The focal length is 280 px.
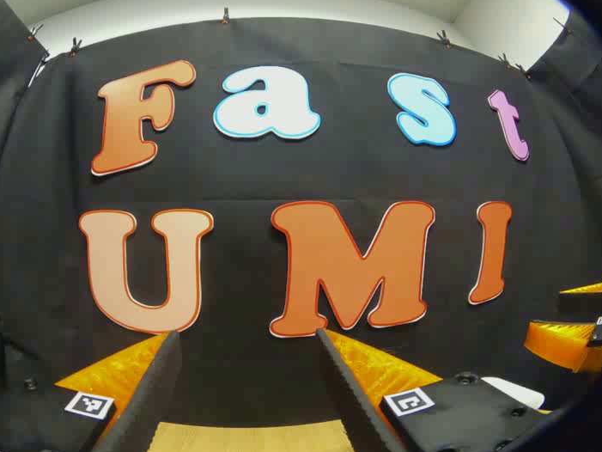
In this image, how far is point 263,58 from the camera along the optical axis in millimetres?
542

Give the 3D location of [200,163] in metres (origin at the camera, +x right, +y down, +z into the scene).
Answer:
(-0.188, -0.135, 0.479)

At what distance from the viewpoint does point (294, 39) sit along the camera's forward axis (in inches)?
22.16

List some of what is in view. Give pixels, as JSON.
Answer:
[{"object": "bin", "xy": [514, 392]}]

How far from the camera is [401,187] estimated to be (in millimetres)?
525

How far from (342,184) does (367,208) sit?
7.0 cm

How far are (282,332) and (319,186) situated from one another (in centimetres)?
31.2

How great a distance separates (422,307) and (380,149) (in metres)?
0.379

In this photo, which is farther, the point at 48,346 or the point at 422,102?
the point at 422,102

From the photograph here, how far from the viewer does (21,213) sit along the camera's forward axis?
0.366m

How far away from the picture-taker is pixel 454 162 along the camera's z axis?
1.812 ft

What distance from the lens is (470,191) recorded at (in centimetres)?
55.3

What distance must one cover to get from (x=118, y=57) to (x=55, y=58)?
0.973ft

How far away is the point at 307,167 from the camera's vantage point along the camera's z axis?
50.4 centimetres

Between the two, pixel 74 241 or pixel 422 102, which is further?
pixel 422 102

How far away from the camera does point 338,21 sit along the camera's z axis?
0.595m

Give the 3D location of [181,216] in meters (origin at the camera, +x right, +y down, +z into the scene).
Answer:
(-0.212, -0.019, 0.452)
